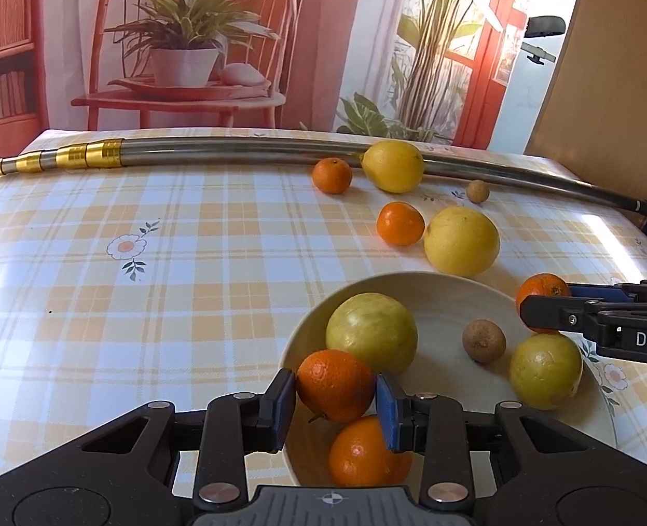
Operator: In terms of distance to the camera, which is greater: the small brown fruit at pixel (477, 191) or point (14, 264)?
Robot: The small brown fruit at pixel (477, 191).
Operator: How far is point (481, 301) from me, looking through this camera?
Robot: Roughly 9.8 inches.
Operator: The worktop at pixel (133, 258) or the orange at pixel (335, 386): which one is farther away from the camera?
Robot: The worktop.
Operator: What depth does the camera see the metal pole at pixel (237, 147) at?
Robot: Roughly 15.0 inches.
